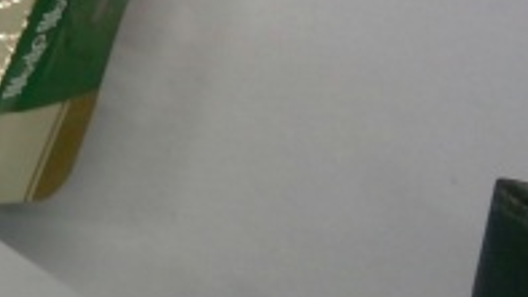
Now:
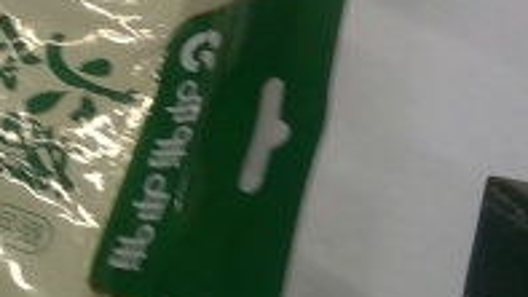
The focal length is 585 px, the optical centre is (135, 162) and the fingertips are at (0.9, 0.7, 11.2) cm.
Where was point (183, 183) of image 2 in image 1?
[57, 34]
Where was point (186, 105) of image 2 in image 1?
out of view
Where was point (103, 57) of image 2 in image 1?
out of view
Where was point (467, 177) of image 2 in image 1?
[280, 40]
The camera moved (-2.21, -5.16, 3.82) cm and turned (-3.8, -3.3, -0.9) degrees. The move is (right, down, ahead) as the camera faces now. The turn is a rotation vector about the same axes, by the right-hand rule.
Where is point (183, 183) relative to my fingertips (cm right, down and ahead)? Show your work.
In image 1: (57, 34)
Lens distortion: small
Corrected for the turn = (57, 34) rotated by (3.8, 3.3, 0.9) degrees = (92, -7)
Disparity in y = -7 − 183 = -190 px
Pixels from centre = -7 − 162 = -169 px
Depth = (focal length × move down − pixels from centre × move ahead) / disparity = (585 × (-5.16) − (-169) × 3.82) / (-190) = (-3018.6 − (-645.58)) / (-190) = -2373.02 / (-190) = 12.5 cm
Right of the camera = (x − centre x) × depth / focal length = (183 − 135) × 12.5 / 585 = 1.0 cm
Down from the camera = (y − centre y) × depth / focal length = (183 − 162) × 12.5 / 585 = 0.4 cm
Offset = (right, down, depth) − fingertips = (1.0, 0.4, 12.5) − (0.9, 0.7, 11.2) = (0.1, -0.3, 1.3) cm
Between the fingers? maybe
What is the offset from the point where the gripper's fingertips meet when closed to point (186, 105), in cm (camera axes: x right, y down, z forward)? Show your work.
In image 1: out of view, so can't triangulate
Depth by eye ≈ 13.5 cm
Right of the camera = (x − centre x) × depth / focal length = (186 − 135) × 13.5 / 585 = 1.2 cm
Down from the camera = (y − centre y) × depth / focal length = (105 − 162) × 13.5 / 585 = -1.3 cm
Offset = (right, down, depth) − fingertips = (1.2, -1.3, 13.5) − (0.9, 0.7, 11.2) = (0.3, -2.0, 2.3) cm
Between the fingers? no
